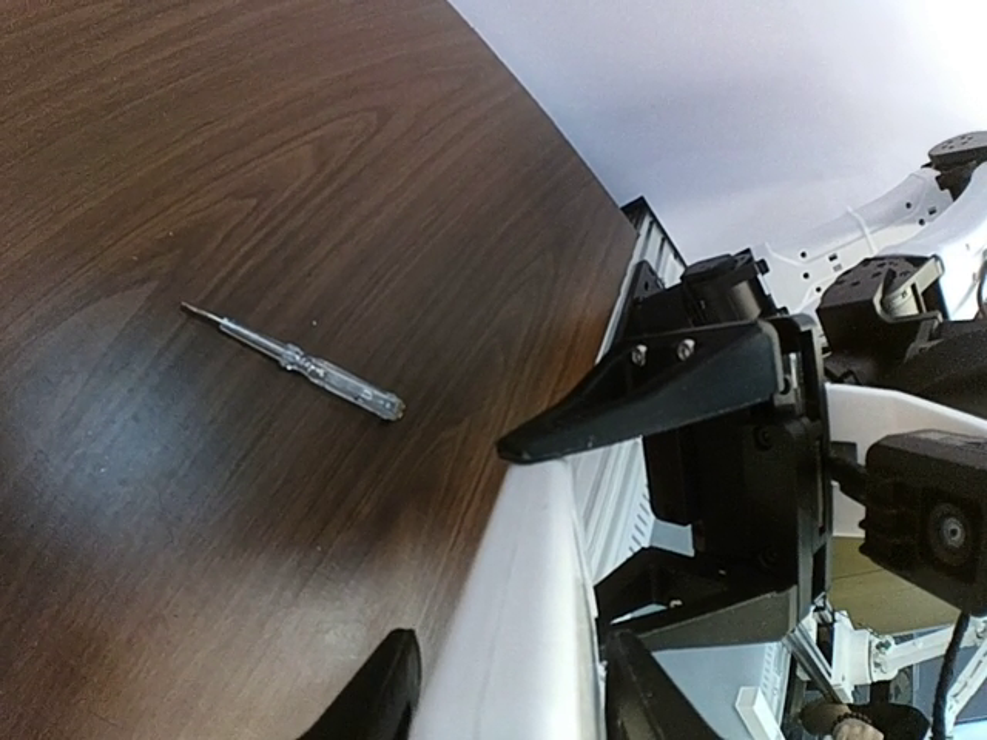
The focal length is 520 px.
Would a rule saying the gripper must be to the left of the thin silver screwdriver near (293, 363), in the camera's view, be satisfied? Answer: No
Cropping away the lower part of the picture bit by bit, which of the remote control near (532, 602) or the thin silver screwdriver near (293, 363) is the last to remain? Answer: The thin silver screwdriver
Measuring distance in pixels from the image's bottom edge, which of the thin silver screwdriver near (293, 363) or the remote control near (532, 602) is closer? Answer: The remote control
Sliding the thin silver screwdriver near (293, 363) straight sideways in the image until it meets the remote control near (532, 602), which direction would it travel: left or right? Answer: Right
